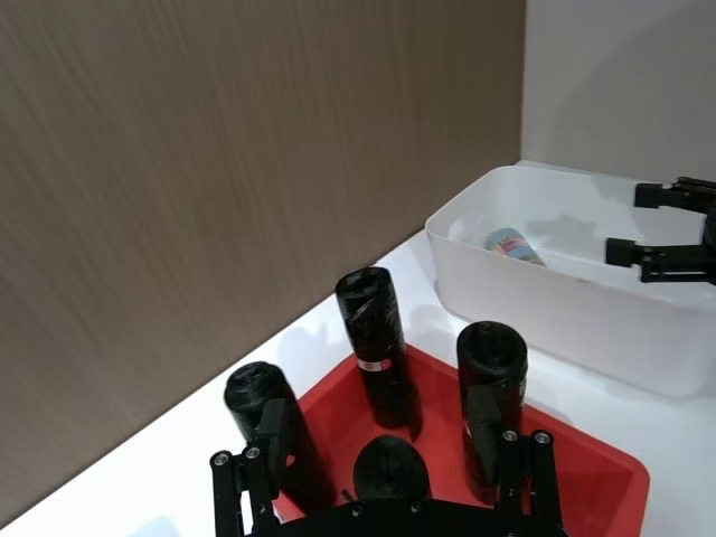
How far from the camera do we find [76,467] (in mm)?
441

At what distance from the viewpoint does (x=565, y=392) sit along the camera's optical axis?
42.8 centimetres

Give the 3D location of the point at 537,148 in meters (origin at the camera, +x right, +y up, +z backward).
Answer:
(0.339, 0.217, -0.835)

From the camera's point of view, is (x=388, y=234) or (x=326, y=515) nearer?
(x=326, y=515)

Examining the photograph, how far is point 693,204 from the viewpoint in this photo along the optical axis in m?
0.324

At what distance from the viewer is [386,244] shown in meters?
0.673

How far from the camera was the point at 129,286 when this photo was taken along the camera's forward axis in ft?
1.387

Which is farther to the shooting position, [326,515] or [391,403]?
[391,403]

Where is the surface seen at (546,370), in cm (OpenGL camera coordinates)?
(19.3, -11.2, -45.2)

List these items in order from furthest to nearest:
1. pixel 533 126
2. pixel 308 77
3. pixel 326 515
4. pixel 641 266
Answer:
1. pixel 533 126
2. pixel 308 77
3. pixel 641 266
4. pixel 326 515

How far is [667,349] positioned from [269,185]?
1.357 ft

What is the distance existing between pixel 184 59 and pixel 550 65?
2.023 feet

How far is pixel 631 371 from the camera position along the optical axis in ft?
1.320

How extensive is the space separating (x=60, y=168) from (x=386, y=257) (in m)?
0.434

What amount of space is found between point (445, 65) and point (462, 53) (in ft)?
0.136

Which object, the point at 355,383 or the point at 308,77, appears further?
the point at 308,77

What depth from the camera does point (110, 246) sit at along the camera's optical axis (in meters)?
0.400

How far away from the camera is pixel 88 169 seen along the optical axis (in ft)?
1.210

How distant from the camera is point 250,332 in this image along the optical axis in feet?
1.780

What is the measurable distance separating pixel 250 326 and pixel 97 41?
327 mm

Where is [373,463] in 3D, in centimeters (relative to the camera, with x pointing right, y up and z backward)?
(0.7, -9.9, -21.5)

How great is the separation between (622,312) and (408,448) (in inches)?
9.94

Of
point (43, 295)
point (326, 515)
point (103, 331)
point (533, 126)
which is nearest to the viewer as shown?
point (326, 515)
